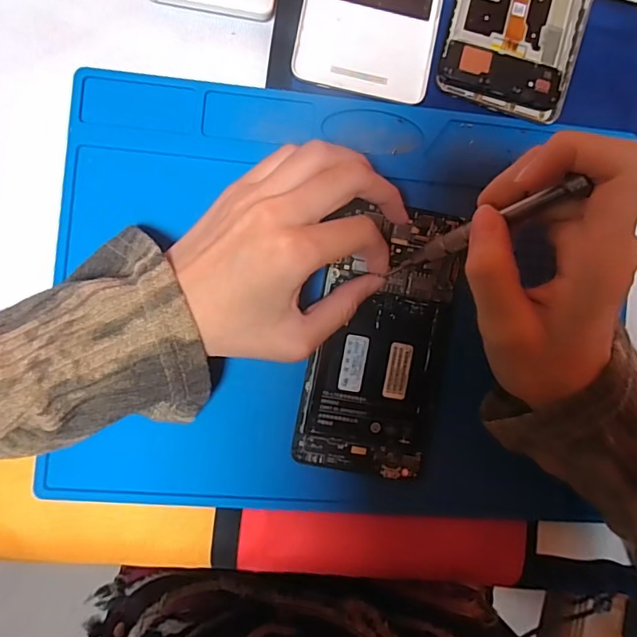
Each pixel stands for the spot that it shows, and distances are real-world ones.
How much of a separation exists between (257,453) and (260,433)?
0.011m

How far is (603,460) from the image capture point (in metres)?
0.235

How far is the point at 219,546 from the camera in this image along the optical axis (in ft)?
0.935

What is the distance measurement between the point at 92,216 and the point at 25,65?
0.088 metres

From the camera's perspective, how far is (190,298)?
22.5cm

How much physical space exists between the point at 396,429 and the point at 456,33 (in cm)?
22.3

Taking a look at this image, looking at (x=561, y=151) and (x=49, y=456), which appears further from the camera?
(x=49, y=456)

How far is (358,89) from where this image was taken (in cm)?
26.9

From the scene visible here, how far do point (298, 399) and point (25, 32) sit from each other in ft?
0.810

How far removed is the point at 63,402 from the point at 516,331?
0.650 feet

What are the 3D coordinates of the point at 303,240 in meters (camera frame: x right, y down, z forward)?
(-0.006, -0.033, 0.203)

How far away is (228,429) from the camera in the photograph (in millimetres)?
280

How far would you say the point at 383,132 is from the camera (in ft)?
0.887

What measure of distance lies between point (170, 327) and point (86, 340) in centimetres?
3.7

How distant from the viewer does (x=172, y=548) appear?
0.284 meters

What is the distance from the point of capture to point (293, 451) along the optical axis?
0.279m

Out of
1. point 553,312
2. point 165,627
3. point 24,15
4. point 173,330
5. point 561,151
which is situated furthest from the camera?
point 165,627

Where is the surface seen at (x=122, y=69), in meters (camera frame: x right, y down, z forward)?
(-0.106, -0.135, 0.255)

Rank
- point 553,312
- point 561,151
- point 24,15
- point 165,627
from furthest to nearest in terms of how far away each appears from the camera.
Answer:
point 165,627
point 24,15
point 553,312
point 561,151

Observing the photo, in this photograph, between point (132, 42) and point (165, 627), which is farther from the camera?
point (165, 627)

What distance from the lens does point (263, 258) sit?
207mm

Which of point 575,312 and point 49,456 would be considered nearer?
point 575,312

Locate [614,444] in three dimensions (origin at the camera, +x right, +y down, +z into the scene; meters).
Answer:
(0.133, 0.055, 0.228)
